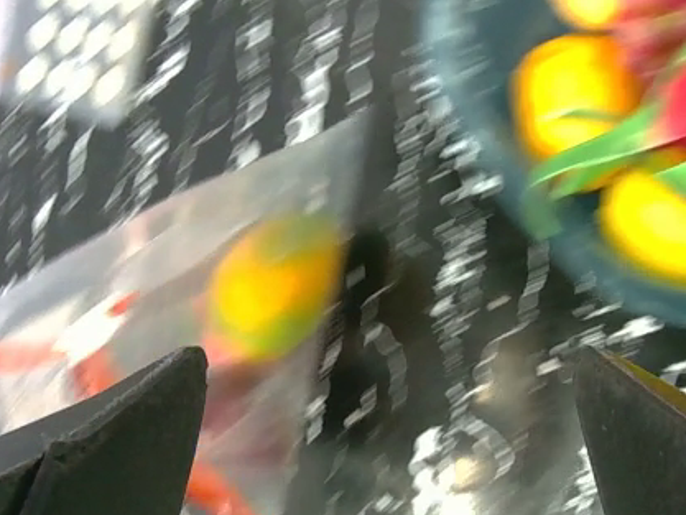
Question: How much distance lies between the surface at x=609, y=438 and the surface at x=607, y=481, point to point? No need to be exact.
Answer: 0.01m

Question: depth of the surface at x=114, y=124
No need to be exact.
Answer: 0.59m

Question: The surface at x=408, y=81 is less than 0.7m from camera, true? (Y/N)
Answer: Y

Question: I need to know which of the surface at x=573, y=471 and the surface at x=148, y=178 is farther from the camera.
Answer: the surface at x=148, y=178

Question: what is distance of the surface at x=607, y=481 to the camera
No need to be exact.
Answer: 0.12m

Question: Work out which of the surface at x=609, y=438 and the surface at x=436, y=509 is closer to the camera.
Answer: the surface at x=609, y=438

